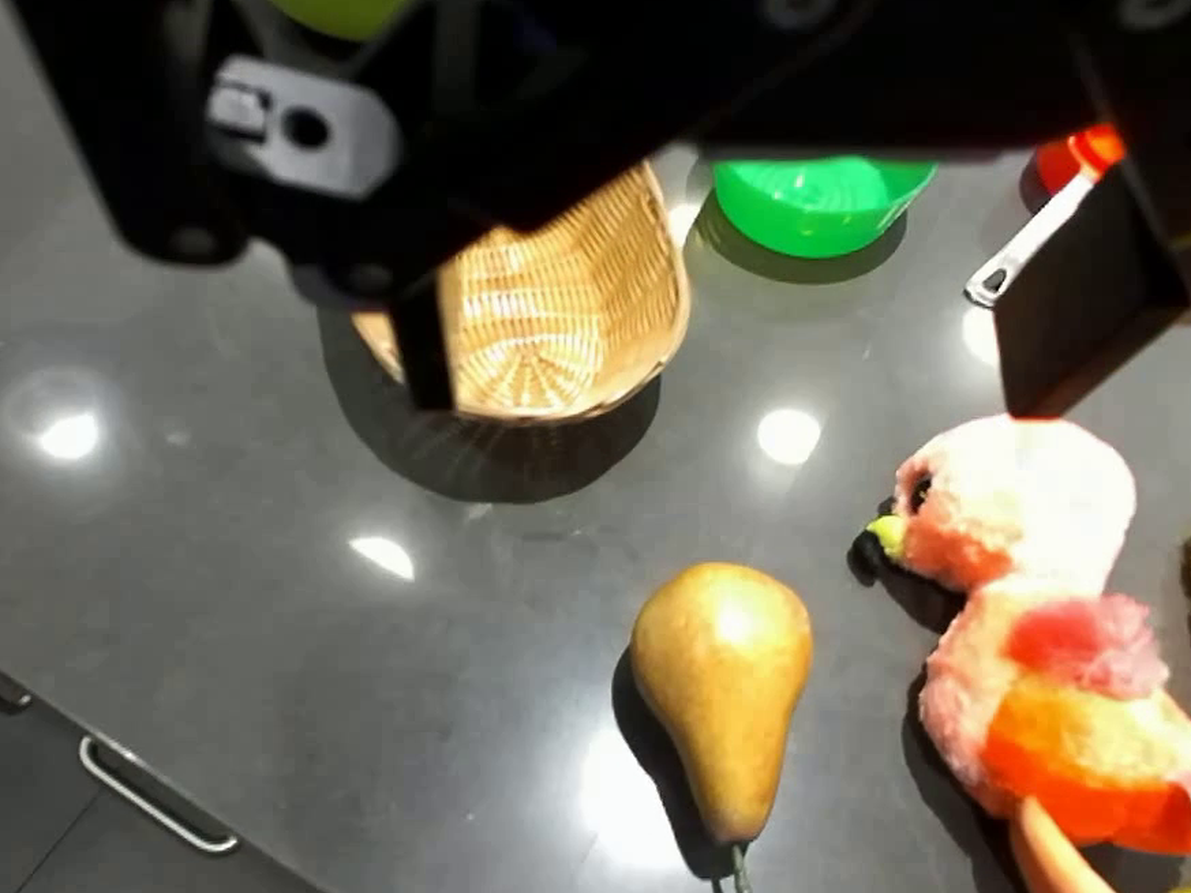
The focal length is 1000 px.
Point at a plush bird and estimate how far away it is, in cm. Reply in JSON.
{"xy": [1141, 758], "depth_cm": 33.3}
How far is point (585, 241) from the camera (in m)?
0.475
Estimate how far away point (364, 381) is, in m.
0.485
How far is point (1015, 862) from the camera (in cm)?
39.1
